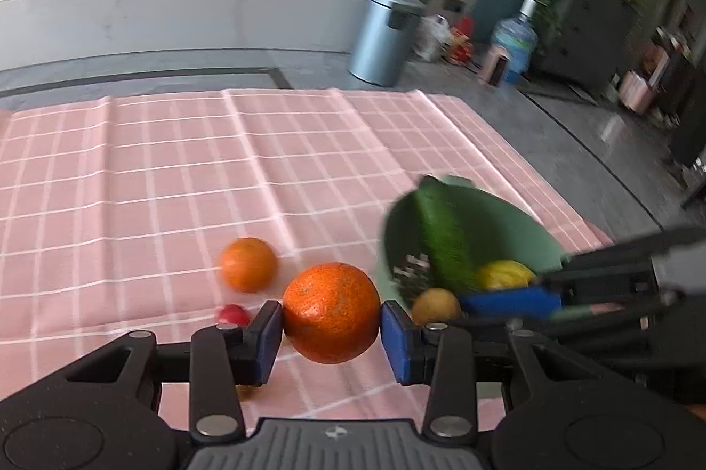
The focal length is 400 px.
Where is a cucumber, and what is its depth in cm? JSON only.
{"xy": [454, 268], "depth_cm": 30.2}
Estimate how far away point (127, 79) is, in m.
1.249
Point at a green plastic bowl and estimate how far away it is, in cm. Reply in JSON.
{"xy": [498, 230], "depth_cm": 36.2}
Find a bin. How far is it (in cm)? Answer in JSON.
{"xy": [388, 33], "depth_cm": 148.5}
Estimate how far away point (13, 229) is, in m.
0.280
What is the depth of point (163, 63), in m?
1.380
